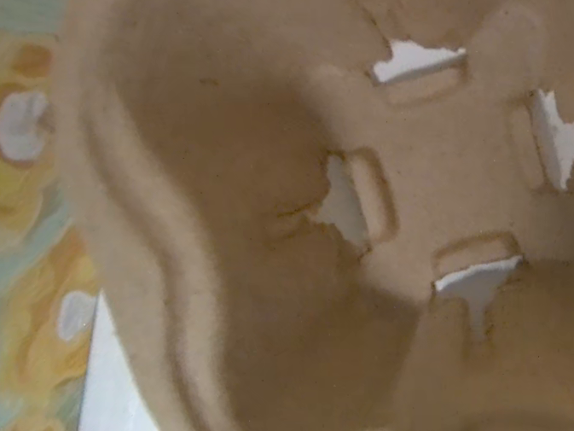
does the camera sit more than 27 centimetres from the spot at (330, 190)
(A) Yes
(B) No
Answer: B
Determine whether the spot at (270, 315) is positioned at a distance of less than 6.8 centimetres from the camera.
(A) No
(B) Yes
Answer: A
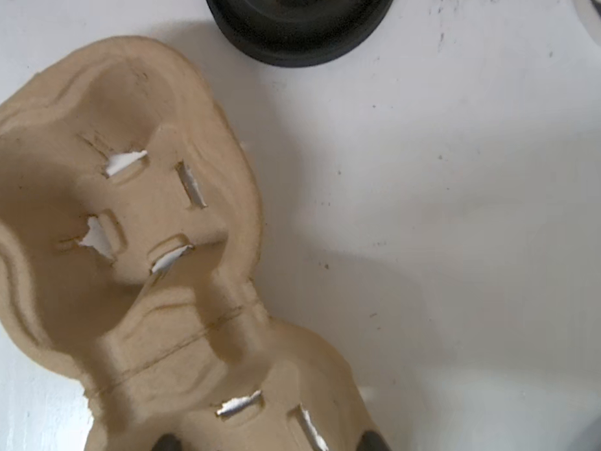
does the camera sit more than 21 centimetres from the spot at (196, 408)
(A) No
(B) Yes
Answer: A
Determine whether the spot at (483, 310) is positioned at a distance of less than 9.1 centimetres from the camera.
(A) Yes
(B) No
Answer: B
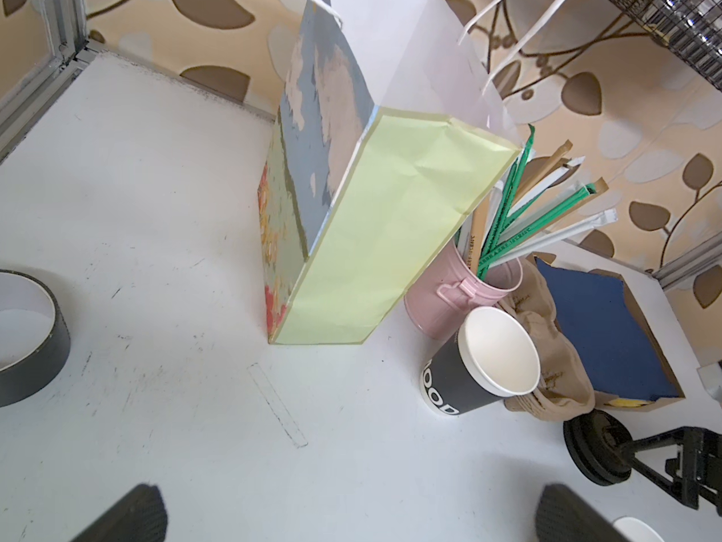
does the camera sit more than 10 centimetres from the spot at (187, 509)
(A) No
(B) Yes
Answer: B
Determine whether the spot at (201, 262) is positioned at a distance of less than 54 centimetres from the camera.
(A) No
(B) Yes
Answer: B
